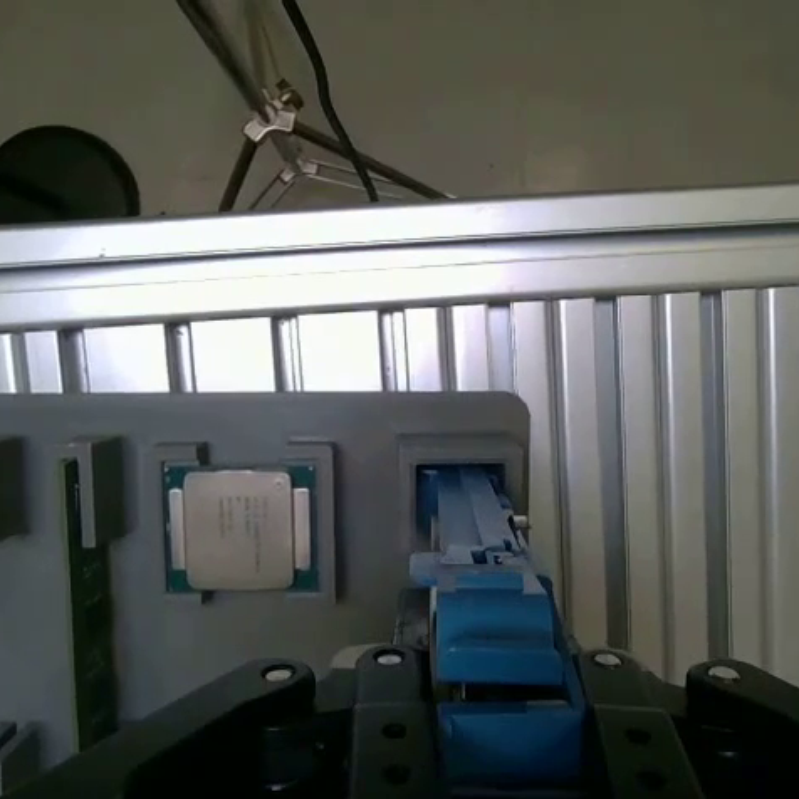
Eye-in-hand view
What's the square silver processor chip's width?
About 3.8 centimetres
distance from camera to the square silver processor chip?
About 23.0 centimetres
